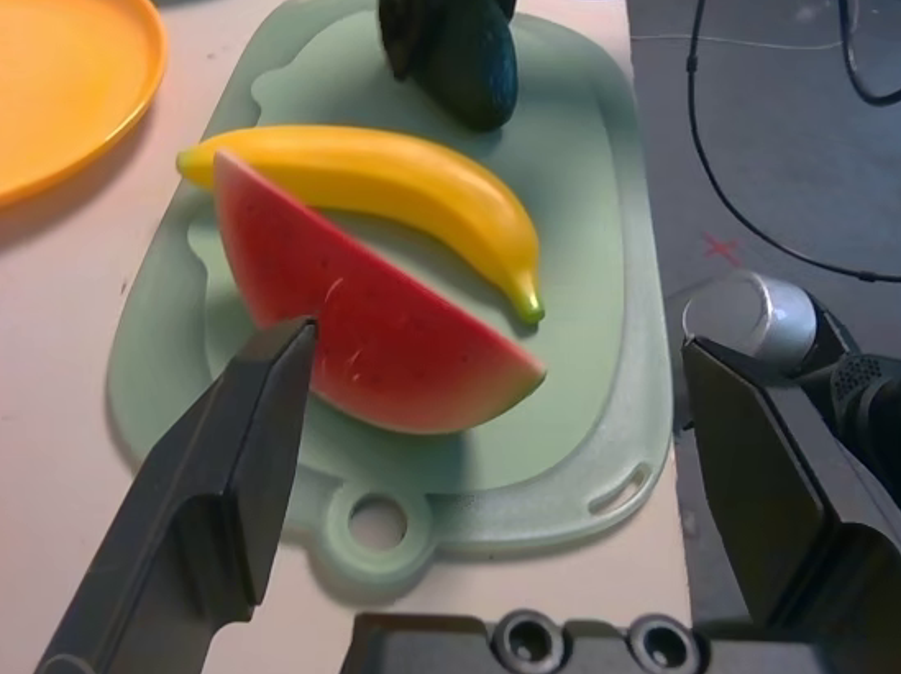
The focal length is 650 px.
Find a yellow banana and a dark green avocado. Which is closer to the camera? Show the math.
Yellow banana: at (401, 177), depth ≈ 24.9 cm
Dark green avocado: at (466, 58), depth ≈ 30.0 cm
Depths: 24.9 < 30.0
Closer to the camera: yellow banana
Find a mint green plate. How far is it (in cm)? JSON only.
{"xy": [539, 478], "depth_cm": 21.3}
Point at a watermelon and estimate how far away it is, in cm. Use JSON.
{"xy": [407, 363], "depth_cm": 18.1}
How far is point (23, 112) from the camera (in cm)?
28.2
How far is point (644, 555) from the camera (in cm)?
20.6
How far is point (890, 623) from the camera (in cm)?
7.4
